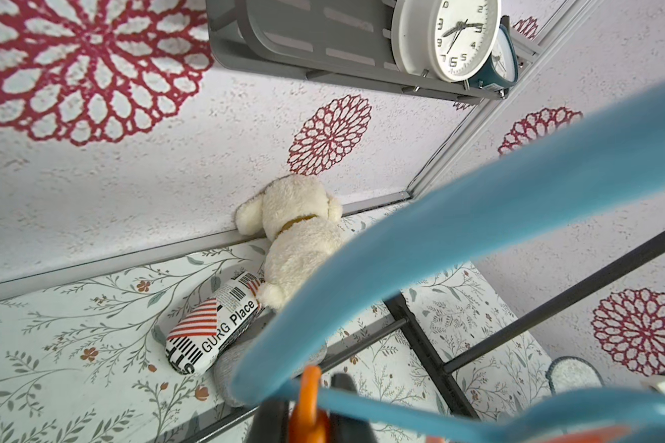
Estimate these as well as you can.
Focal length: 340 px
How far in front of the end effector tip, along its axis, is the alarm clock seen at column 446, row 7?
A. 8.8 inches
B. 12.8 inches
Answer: B
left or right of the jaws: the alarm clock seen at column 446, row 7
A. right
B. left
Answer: A
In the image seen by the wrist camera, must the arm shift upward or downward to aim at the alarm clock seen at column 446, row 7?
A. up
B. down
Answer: A
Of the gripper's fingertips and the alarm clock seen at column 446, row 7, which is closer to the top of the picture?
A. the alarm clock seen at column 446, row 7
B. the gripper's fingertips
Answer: A
